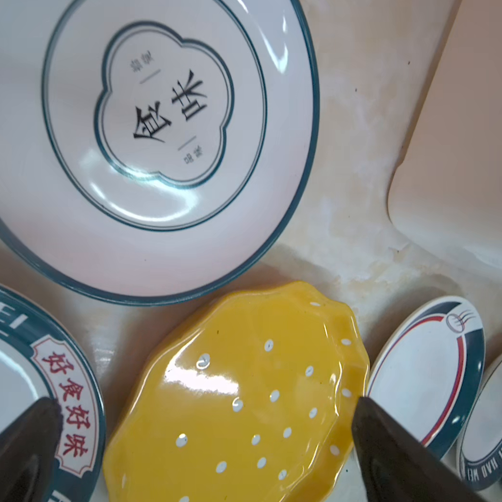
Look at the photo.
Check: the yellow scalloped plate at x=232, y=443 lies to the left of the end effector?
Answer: No
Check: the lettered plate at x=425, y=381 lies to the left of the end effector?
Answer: No
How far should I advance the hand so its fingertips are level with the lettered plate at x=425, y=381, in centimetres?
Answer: About 16.4cm
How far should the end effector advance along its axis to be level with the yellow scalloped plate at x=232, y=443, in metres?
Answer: About 0.076m
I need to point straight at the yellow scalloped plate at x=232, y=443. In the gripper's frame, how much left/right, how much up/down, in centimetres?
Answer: Right 2.1cm / down 13.7cm
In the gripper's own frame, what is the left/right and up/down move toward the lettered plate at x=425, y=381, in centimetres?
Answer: Right 22.8cm / down 19.0cm
